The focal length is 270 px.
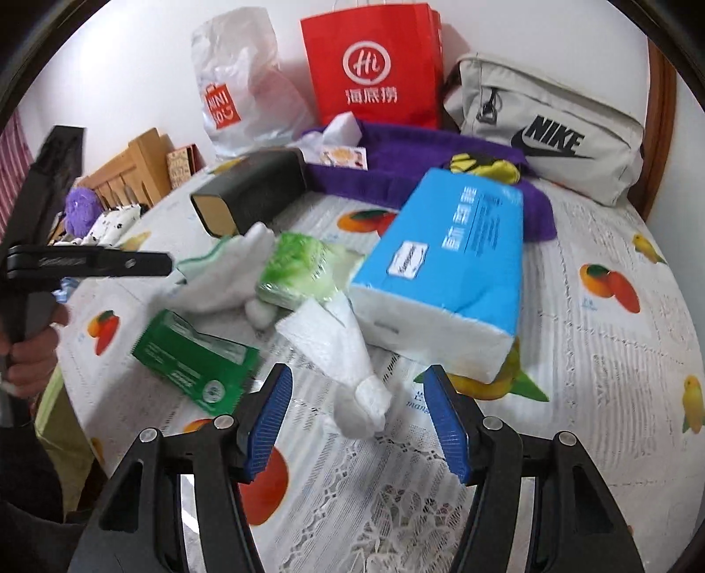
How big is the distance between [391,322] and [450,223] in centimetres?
7.0

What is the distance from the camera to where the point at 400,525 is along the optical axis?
0.329 feet

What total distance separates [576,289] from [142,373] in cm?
38.3

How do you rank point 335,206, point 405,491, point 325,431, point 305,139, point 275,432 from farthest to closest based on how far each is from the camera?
point 305,139 > point 335,206 > point 325,431 > point 405,491 > point 275,432

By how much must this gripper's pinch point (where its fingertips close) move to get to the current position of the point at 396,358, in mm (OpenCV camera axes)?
(23, 0, 37)

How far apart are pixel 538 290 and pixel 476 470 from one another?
0.179 meters

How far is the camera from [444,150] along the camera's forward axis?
1.201 ft

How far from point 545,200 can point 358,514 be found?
12.19 inches

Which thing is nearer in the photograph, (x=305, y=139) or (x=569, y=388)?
(x=569, y=388)

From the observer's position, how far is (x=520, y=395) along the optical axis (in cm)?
13.8

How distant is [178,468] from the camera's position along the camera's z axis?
0.058m

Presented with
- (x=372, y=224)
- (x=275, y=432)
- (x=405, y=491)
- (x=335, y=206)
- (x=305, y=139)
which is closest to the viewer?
(x=275, y=432)

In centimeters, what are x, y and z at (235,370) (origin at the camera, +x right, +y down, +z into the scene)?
(-8.3, 4.7, 16.5)

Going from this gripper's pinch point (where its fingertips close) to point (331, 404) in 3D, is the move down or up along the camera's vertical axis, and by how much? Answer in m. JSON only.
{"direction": "down", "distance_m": 0.024}

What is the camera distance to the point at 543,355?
15.2 cm

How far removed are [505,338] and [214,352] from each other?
7.22 inches

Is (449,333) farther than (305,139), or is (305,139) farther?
(305,139)

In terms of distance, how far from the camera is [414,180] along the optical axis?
244 mm

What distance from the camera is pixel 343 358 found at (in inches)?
5.71

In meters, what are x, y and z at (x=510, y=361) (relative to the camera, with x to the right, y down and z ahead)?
(0.098, 0.039, 0.154)

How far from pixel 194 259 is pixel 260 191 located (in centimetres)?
9.8

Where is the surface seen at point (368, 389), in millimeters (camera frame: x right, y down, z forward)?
(5, 45, 132)

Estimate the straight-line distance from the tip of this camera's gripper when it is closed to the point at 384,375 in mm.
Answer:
33

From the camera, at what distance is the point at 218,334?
0.191 meters

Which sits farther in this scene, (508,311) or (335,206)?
(335,206)

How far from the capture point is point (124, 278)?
0.263 meters

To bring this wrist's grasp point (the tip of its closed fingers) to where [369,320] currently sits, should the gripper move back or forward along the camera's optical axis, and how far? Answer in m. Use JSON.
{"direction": "forward", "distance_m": 0.024}
